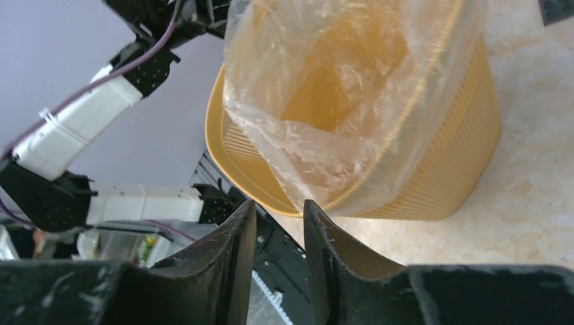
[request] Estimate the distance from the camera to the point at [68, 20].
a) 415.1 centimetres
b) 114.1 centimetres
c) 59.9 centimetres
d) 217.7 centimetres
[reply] c)
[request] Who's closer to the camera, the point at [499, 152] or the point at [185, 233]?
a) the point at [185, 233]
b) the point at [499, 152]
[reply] b)
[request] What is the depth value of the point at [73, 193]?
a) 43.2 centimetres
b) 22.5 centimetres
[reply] a)
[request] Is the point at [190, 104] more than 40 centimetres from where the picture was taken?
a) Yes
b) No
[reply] a)
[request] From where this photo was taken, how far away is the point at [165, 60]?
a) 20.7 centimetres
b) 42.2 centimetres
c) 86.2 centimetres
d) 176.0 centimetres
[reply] b)
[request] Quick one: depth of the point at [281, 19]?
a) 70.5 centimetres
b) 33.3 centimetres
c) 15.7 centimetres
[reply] b)
